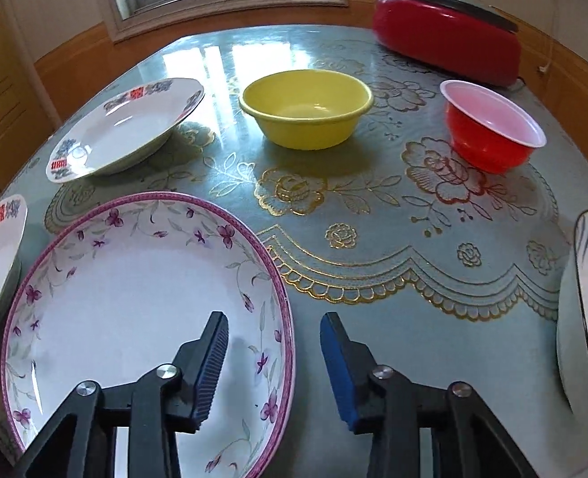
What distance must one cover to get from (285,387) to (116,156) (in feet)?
0.930

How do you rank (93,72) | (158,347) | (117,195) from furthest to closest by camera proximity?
(93,72)
(117,195)
(158,347)

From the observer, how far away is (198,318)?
143 mm

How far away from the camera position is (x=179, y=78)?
28.7 cm

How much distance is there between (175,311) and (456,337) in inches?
6.54

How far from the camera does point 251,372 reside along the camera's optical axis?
121 millimetres

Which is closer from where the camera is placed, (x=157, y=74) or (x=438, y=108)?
(x=438, y=108)

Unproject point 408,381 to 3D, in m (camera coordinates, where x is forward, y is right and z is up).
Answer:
(0.072, 0.036, -0.043)

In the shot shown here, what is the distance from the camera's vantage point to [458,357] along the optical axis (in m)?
0.128

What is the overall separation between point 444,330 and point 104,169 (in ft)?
0.903

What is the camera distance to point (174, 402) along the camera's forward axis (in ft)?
0.210

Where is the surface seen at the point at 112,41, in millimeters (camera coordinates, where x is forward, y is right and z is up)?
(1122, -1118, 1281)

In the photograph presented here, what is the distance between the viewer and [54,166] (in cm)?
20.9

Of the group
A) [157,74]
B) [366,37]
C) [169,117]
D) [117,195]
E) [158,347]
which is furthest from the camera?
[366,37]

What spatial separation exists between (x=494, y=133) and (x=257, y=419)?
252 mm

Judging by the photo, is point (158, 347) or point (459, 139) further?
point (459, 139)

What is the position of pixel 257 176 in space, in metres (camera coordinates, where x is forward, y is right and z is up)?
(0.218, -0.029, 0.050)

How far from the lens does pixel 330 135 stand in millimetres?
206

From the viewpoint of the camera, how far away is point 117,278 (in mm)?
159

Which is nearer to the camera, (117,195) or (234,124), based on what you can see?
(117,195)

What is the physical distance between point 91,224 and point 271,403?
0.175 metres

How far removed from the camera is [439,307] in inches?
5.77

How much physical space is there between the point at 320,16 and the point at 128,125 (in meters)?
1.202
